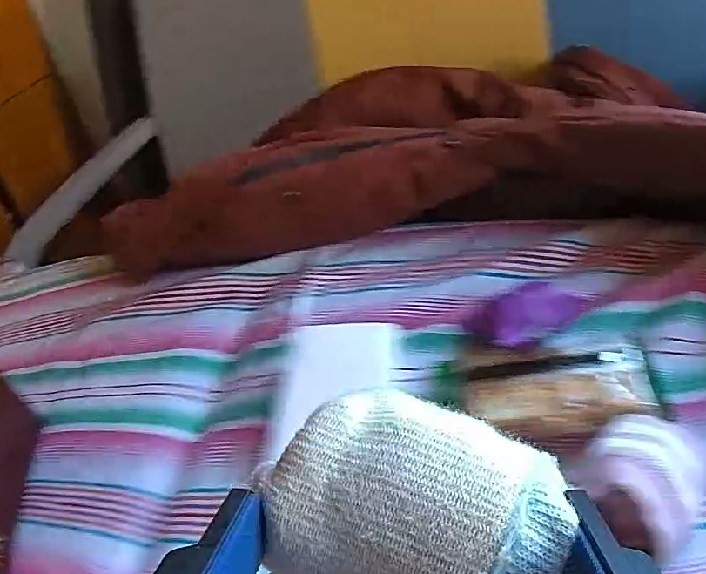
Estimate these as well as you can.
How far does point (137, 361) lie from the point of view of this shot, in inches? Return JSON. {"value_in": 14.0}
Of the pink sock seen at (648, 469) and point (272, 353), which sits deeper in the scene? Return JSON. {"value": "point (272, 353)"}
What margin of depth does point (420, 287) have over point (61, 551), in inches? Return JSON. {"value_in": 3.5}
Give the 3D distance separating the pink sock seen at (648, 469) and the rolled beige sock seen at (418, 522). Report lengths in inches. Return JSON. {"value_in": 4.5}
What's the camera depth reading for the rolled beige sock seen at (418, 522), in inches? Return JSON. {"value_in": 3.9}
